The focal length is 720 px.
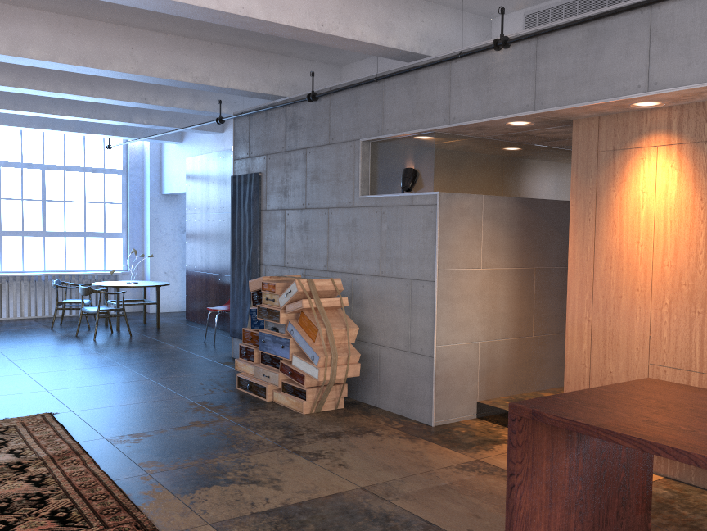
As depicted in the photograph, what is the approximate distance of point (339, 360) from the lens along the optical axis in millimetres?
6982

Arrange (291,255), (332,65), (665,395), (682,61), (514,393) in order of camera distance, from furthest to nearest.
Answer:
(332,65) > (291,255) > (514,393) > (682,61) > (665,395)

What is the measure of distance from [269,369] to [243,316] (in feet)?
7.47

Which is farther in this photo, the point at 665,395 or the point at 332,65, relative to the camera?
the point at 332,65

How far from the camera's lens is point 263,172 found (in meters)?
9.37

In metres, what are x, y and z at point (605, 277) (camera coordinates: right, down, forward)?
(1.98, 0.09, 5.56)

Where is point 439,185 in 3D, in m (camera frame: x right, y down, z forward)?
(0.80, -0.75, 6.76)

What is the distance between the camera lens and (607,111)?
5374 millimetres

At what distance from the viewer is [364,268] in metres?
7.50

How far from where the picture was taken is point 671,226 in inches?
200

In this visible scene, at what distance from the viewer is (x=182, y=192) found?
14600 mm

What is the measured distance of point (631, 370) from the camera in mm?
5370

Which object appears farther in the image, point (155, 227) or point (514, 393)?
point (155, 227)

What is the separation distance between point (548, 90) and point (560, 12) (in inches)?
64.3

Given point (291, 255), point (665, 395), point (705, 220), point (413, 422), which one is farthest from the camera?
point (291, 255)

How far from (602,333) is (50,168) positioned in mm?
12488

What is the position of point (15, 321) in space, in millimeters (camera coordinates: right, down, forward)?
(-6263, 1048, 13968)

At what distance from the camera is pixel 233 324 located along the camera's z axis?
10.1 meters

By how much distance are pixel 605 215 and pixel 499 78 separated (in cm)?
141

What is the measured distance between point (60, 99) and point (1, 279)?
15.2ft

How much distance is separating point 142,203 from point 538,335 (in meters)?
10.8

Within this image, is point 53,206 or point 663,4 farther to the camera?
point 53,206

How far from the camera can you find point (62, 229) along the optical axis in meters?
15.1
